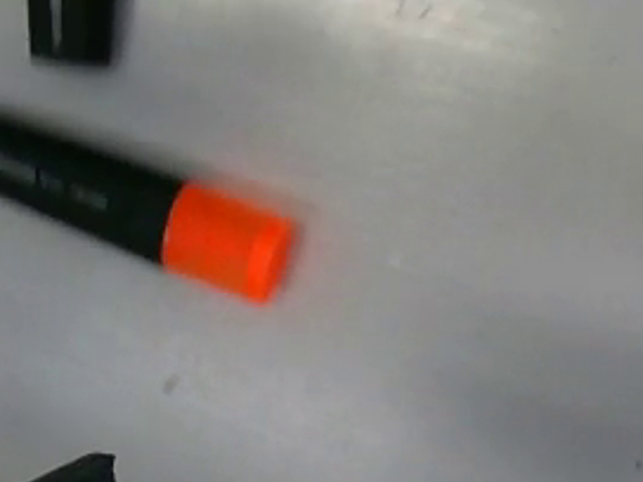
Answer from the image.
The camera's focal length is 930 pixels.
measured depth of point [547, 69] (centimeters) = 25.0
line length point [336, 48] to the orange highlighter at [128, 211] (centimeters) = 7.5
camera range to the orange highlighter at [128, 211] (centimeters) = 27.4
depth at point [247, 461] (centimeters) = 29.1
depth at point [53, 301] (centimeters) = 30.3
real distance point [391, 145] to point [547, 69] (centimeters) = 4.7
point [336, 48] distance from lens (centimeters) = 26.6
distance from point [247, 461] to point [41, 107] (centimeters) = 12.4
